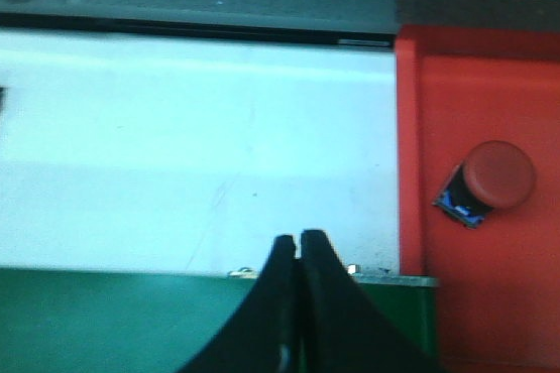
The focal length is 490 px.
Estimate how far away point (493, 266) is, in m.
0.331
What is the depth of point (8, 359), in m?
0.248
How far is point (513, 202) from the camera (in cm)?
27.1
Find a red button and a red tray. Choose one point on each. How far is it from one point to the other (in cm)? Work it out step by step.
Red button: pixel (498, 173), depth ~ 27.5 cm
Red tray: pixel (531, 290), depth ~ 32.6 cm
Difference across the image ~ 9.0 cm
Depth difference = 32.6 - 27.5 = 5.1 cm
Total distance = sqrt(difference across the image**2 + depth difference**2) = sqrt(9.0**2 + 5.1**2) = 10.3 cm
